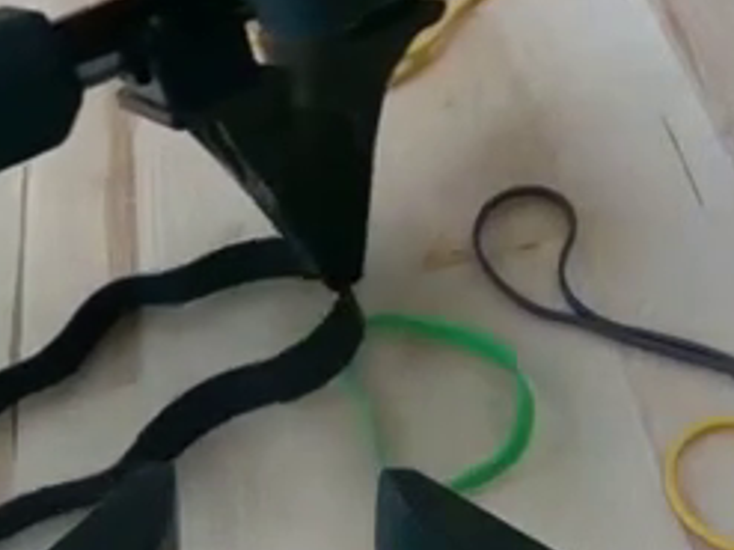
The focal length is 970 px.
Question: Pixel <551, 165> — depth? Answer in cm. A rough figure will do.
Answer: 30 cm

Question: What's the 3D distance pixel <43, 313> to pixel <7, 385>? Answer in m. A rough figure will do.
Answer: 0.03 m

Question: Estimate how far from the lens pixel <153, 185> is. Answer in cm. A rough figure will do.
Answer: 34 cm

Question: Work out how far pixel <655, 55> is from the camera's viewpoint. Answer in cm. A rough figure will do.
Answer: 32 cm

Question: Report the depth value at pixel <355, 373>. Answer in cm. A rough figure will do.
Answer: 28 cm

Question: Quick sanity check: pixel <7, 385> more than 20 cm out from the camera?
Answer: yes

